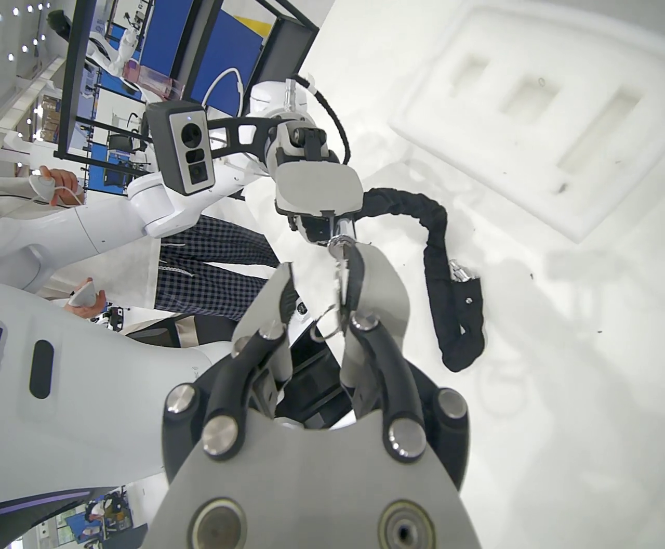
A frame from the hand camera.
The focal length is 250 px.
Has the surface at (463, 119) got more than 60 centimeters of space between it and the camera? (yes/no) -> no
